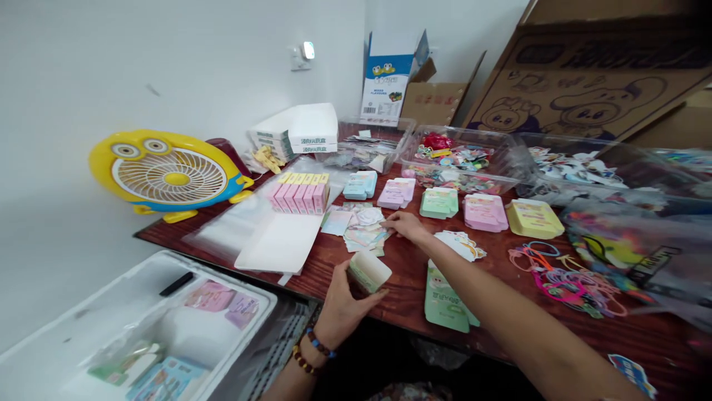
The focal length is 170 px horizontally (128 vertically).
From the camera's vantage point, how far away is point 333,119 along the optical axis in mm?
541

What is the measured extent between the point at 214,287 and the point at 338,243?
535 mm

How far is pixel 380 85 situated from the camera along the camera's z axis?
0.875 metres

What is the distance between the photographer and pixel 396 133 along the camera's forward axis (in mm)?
901

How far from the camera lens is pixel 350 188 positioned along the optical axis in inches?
20.82

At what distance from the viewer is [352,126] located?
897mm

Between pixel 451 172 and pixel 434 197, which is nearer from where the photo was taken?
pixel 434 197

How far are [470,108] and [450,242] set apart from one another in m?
0.823

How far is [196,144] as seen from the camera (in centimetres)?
39.8

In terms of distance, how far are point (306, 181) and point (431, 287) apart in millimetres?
431

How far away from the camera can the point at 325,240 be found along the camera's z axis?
0.438 metres

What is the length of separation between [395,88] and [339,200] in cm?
83.7

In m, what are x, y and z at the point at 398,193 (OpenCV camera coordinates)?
(0.140, -0.026, 0.504)

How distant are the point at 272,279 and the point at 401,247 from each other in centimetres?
30.0

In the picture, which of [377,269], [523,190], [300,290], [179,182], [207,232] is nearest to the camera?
[377,269]

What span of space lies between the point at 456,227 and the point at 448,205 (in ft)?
0.272

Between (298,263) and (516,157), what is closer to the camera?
(298,263)

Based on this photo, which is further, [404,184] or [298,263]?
[404,184]

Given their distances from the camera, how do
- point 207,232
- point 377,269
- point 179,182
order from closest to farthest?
point 377,269 → point 179,182 → point 207,232

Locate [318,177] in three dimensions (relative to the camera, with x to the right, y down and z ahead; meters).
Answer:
(-0.091, -0.085, 0.501)

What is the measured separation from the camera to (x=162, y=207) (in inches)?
19.21

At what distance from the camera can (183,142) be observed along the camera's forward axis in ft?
1.255

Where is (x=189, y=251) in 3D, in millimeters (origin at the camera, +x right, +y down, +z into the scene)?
(-402, 172, 431)
